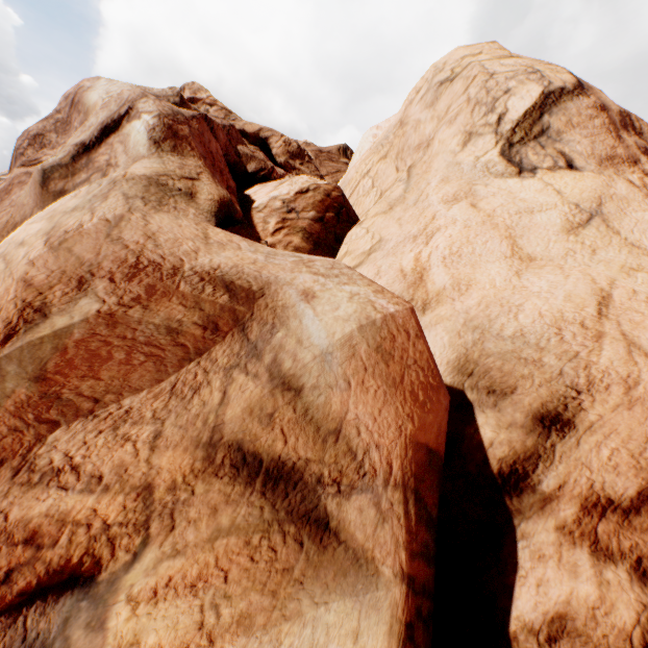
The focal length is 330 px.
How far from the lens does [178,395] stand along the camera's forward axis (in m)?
3.97

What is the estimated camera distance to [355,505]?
10.6 feet

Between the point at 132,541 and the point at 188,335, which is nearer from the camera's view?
the point at 132,541

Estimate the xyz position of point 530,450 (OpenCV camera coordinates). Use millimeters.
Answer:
(2363, 1447, 3793)

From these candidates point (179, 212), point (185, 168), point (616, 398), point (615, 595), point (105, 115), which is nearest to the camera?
point (615, 595)

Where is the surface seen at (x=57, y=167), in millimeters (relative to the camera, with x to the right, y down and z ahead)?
(-5647, -3325, 7111)

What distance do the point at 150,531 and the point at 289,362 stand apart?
2108 millimetres

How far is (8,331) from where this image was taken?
382 cm

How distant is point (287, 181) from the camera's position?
925 centimetres

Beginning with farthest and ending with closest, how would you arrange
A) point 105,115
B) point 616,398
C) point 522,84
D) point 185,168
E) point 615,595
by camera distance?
1. point 522,84
2. point 105,115
3. point 185,168
4. point 616,398
5. point 615,595

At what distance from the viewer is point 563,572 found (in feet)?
11.1

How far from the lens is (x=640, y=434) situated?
3.70 meters

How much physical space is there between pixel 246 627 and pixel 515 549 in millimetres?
2915

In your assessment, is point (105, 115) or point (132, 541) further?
point (105, 115)

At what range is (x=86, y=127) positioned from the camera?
24.8 ft

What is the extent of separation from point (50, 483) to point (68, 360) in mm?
1287

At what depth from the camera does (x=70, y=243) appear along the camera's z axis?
4212mm

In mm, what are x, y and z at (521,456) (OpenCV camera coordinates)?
(2251, 1515, 3786)

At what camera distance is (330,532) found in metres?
3.21

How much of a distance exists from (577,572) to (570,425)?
1442 millimetres

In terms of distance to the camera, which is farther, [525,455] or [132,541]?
[525,455]

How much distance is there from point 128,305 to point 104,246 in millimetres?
878

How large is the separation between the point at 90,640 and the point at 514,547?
13.8ft
